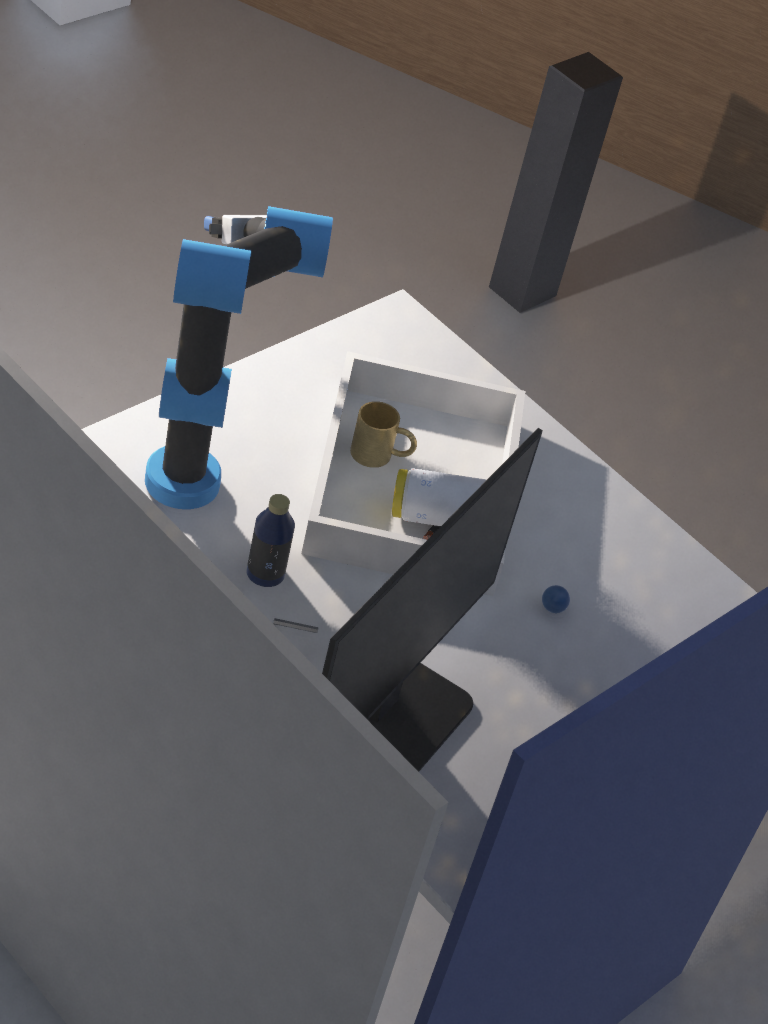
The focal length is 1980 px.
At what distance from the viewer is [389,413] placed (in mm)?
3157

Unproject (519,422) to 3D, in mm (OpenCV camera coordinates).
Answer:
(219, -145, 3191)

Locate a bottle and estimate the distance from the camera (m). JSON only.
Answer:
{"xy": [271, 543], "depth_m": 2.881}

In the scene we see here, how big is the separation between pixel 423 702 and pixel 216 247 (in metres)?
0.71

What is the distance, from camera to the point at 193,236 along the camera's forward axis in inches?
195.57

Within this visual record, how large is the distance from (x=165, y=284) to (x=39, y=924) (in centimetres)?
195.5

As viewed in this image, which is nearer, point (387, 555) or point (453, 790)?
point (453, 790)

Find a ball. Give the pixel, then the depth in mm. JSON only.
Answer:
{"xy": [555, 599], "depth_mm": 2984}

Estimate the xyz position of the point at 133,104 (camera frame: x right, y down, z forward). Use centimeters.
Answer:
(-67.4, -109.6, 531.7)

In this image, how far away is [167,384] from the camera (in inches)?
113.54

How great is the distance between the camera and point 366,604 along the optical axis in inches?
95.30

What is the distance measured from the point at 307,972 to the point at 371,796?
1.384ft

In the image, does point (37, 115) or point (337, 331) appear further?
point (37, 115)

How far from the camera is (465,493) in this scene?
3022 millimetres

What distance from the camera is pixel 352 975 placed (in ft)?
8.33

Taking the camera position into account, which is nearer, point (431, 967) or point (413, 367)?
point (413, 367)

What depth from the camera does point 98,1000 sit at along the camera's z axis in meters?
3.24

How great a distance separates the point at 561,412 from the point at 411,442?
1658mm

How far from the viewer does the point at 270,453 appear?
10.331 ft
